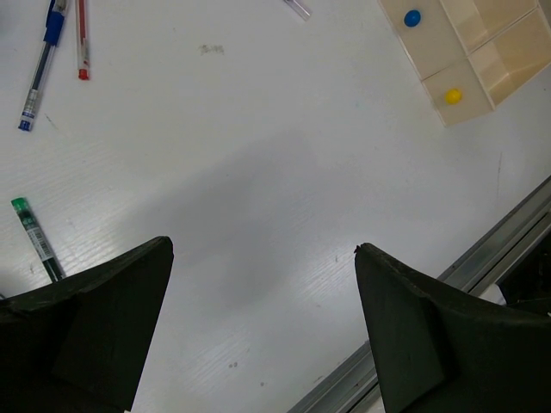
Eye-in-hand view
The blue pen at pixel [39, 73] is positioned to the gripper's left.
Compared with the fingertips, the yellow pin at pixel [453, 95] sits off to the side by two hundred thirty-three millimetres to the right.
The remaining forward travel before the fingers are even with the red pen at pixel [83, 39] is two hundred forty-three millimetres.
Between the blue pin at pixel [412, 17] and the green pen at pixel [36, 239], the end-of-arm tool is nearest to the green pen.
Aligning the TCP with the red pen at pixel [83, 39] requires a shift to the left.
